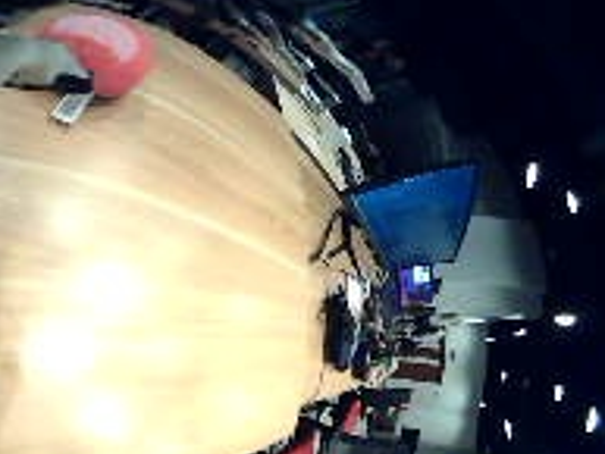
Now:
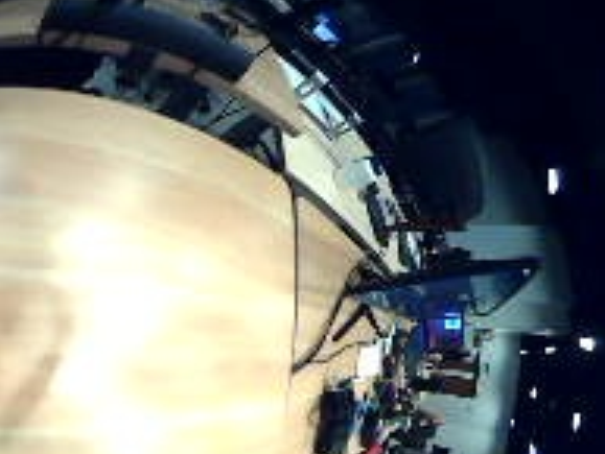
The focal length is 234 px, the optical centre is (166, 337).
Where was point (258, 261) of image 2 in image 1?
[277, 154]
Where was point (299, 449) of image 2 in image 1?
[313, 350]
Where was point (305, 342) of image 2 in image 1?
[308, 244]
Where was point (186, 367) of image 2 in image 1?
[243, 195]
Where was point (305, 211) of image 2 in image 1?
[298, 151]
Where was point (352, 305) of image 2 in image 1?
[338, 237]
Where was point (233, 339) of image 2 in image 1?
[270, 194]
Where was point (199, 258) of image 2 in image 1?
[242, 132]
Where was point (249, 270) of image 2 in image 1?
[273, 156]
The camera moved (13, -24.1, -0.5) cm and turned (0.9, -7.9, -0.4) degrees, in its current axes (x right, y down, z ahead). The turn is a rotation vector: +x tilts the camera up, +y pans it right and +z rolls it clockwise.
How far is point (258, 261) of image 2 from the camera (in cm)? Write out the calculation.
In image 1: (277, 154)
Lens distortion: too large to triangulate
Depth ≈ 34.1 cm
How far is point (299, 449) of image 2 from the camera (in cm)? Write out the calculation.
In image 1: (313, 350)
Lens distortion: too large to triangulate
Depth ≈ 49.5 cm
